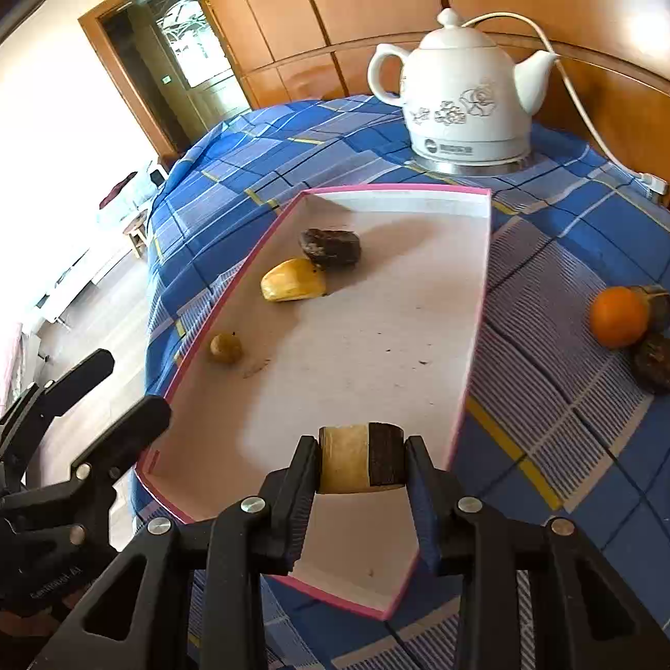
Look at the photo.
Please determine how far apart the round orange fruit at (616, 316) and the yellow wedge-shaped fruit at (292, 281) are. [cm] 22.0 cm
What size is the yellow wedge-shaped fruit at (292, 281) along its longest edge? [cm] 4.9 cm
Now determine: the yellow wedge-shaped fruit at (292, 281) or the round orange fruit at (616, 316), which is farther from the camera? The yellow wedge-shaped fruit
